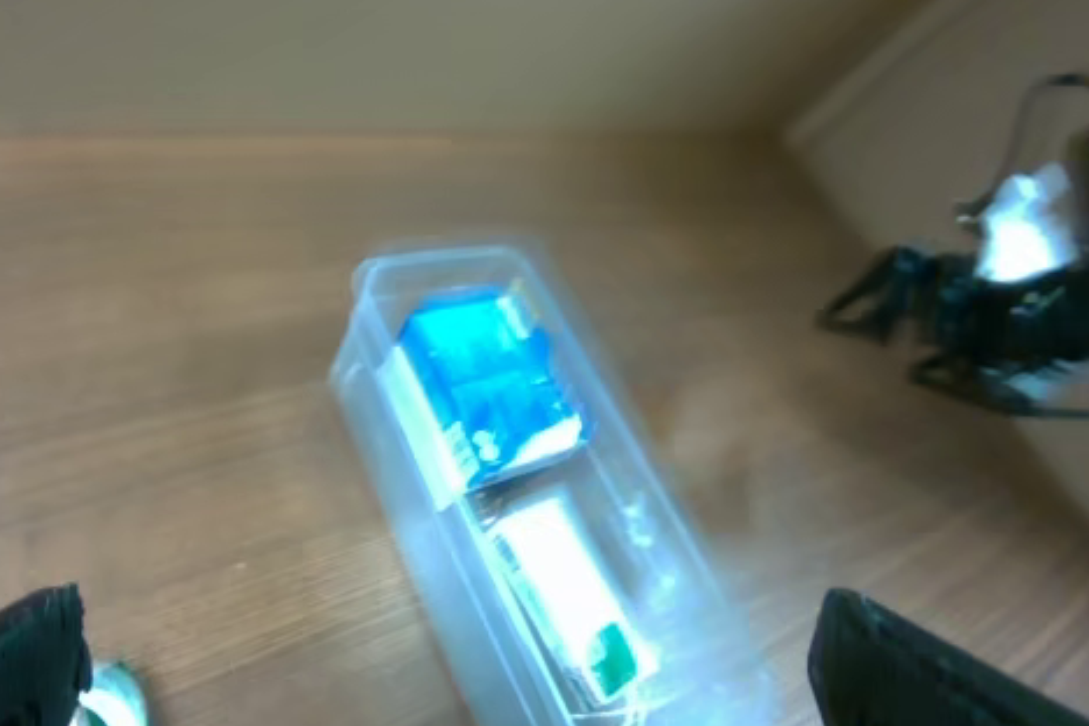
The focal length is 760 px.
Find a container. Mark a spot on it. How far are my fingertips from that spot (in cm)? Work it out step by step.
Where the fingertips would meet: at (446, 625), depth ≈ 9.5 cm
Container: at (603, 662), depth ≈ 43.5 cm
Ahead = object depth - fingertip depth = 43.5 - 9.5 = 34.0 cm
Right of the fingertips ≈ 8.7 cm
Down from the fingertips ≈ 14.1 cm
Total distance = sqrt(ahead^2 + right^2 + down^2) = sqrt(34.0^2 + 8.7^2 + 14.1^2) = 37.8 cm
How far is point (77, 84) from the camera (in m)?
0.498
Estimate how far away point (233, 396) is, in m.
0.470
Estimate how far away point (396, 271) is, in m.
0.451
